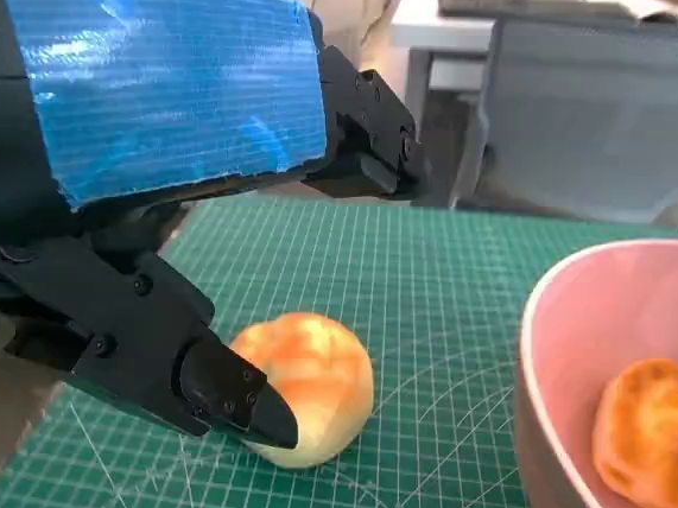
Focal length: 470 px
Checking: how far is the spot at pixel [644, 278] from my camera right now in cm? ~22.8 centimetres
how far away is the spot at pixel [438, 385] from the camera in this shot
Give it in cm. ~26.8 centimetres
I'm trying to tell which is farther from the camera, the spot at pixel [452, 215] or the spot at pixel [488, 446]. the spot at pixel [452, 215]
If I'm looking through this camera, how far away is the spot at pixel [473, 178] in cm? ~110.8 centimetres
